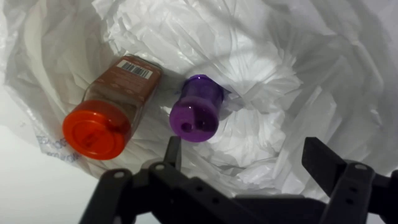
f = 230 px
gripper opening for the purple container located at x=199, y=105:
39 mm
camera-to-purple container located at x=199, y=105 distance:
192 mm
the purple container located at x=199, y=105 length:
65 mm
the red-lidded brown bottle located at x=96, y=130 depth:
152 mm
